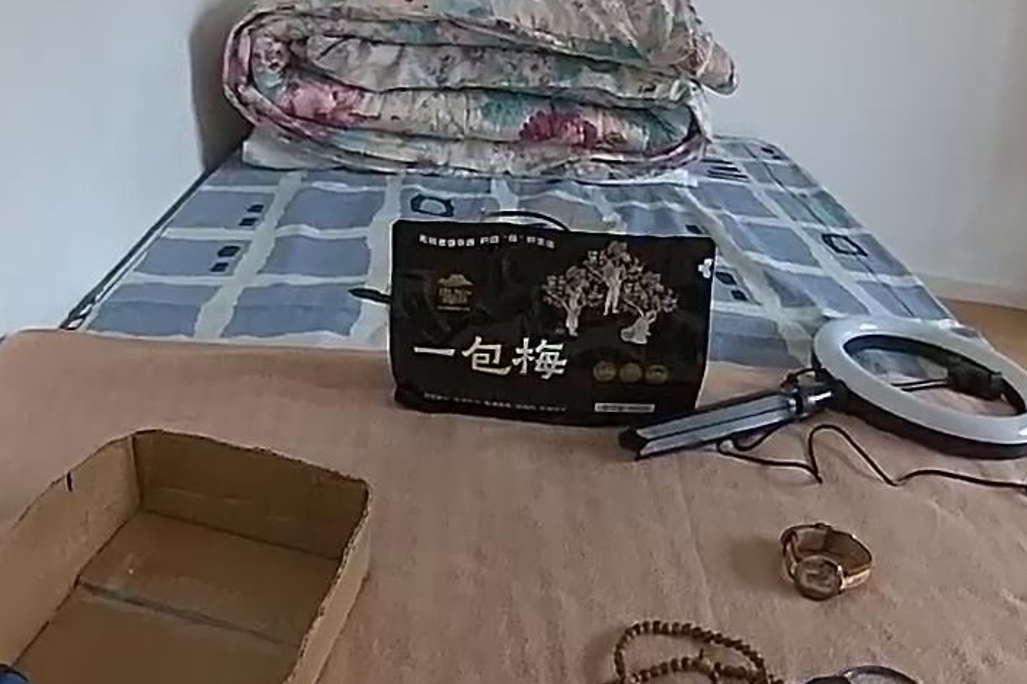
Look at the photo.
<question>How wide must the gripper open to fit around the black snack bag located at column 504, row 320 in metres?</question>
<answer>Maybe 0.144 m.</answer>
<question>Compare the cardboard box located at column 172, row 597 with the black snack bag located at column 504, row 320: which one is closer to the camera?</question>
<answer>The cardboard box is nearer.</answer>
<question>What is the real-world size of the black snack bag located at column 504, row 320 at its longest in metres?</question>
<answer>0.237 m, roughly.</answer>
